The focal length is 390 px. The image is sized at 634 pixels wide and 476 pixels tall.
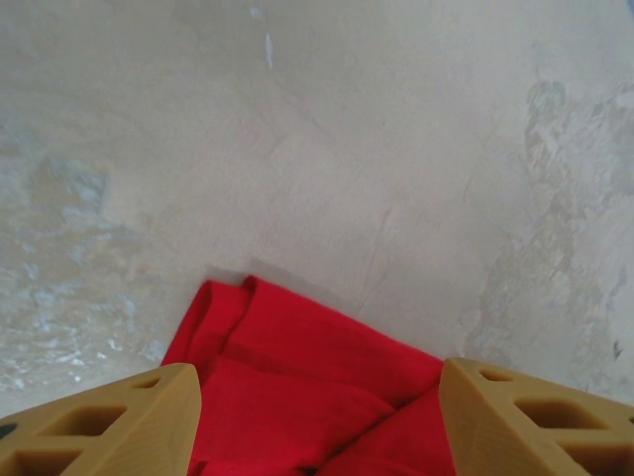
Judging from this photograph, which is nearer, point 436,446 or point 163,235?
point 163,235

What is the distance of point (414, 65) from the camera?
8.94 inches

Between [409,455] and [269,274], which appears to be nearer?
[269,274]

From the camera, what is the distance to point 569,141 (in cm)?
33.2

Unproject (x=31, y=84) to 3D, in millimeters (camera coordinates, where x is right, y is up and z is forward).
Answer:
(-100, 53, 135)

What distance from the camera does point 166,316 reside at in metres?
0.172

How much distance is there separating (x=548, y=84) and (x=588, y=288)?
0.220m

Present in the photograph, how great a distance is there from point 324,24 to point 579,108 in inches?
10.52

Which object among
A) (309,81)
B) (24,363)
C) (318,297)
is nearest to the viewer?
(24,363)

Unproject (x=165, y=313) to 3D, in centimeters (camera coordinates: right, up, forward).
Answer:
(-6.6, -3.5, 17.2)

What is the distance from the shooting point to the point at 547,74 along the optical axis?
0.986ft

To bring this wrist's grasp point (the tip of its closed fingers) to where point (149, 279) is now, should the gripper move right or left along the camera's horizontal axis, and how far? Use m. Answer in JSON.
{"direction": "left", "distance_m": 0.071}

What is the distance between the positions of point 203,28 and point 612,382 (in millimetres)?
580

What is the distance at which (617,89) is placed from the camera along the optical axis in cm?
36.5

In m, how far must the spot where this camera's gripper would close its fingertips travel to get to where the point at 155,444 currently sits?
0.038

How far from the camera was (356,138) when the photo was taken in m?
0.213

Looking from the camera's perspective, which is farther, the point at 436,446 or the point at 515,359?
the point at 515,359

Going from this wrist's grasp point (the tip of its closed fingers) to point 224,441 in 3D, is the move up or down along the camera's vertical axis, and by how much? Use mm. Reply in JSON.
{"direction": "down", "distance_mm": 63}

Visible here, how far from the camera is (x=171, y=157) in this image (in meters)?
0.163

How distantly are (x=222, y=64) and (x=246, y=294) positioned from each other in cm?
10.5

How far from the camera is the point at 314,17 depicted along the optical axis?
0.189m

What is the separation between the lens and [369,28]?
206 mm

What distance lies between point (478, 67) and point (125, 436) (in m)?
0.282

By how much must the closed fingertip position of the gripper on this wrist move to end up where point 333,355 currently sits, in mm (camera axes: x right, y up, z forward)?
(10, -32, 121)

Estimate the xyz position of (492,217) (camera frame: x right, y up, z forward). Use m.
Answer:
(0.135, 0.013, 0.289)

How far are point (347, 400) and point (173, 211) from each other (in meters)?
0.142

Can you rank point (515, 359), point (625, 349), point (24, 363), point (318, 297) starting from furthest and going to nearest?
point (625, 349)
point (515, 359)
point (318, 297)
point (24, 363)
